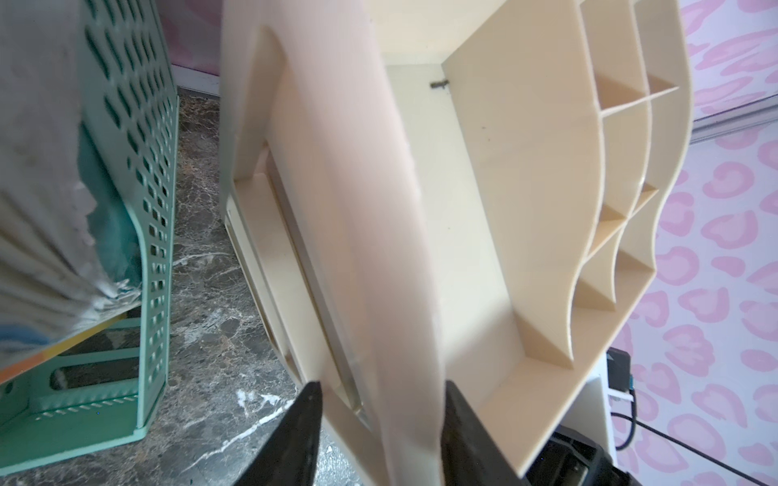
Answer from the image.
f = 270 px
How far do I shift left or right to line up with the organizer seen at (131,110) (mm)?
126 left
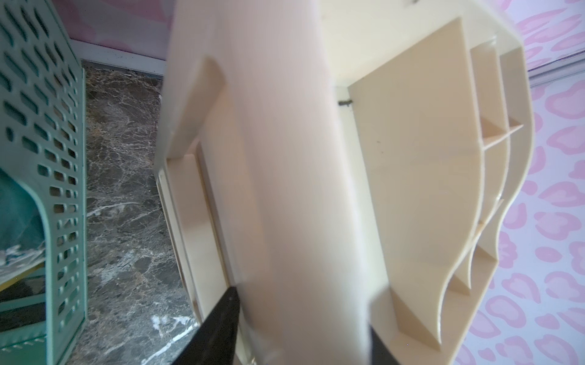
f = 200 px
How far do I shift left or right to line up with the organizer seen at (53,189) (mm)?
176 left
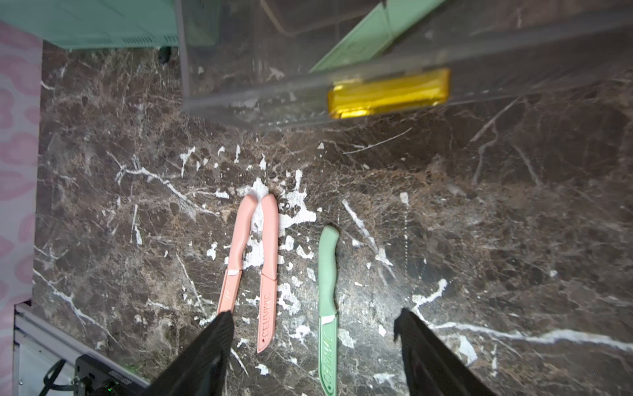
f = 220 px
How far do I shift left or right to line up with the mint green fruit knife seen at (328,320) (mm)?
14 right
